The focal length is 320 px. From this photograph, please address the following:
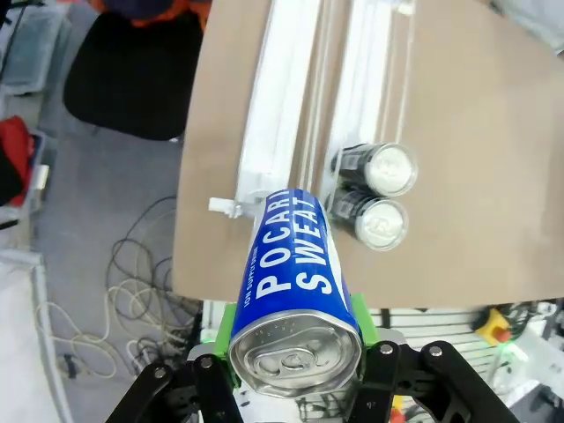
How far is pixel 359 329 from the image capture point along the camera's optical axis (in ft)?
0.360

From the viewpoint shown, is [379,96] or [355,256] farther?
[355,256]

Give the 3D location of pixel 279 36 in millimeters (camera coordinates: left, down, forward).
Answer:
(12, -269, 394)

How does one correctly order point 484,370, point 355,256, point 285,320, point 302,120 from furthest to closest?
point 484,370
point 355,256
point 302,120
point 285,320

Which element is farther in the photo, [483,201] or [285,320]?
[483,201]

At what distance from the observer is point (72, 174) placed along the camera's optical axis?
1193mm

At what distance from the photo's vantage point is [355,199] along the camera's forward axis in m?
0.353

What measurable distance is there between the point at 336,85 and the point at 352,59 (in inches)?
1.88

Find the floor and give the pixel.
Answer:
[115, 292]

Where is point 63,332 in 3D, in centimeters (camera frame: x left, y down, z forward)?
(115.1, 53.4, 128.2)

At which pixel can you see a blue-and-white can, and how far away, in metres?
[295,256], 0.131 metres

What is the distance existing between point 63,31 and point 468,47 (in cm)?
160.0

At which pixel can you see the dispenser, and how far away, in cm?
(274,115), 41.6 cm

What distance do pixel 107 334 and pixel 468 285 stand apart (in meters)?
1.519

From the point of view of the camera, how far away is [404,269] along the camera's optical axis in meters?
0.503

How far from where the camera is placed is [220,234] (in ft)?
1.450

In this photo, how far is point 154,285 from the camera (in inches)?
52.49

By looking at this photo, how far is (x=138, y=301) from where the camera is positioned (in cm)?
133.1

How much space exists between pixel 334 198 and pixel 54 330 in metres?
1.632

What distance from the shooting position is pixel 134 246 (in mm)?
1292
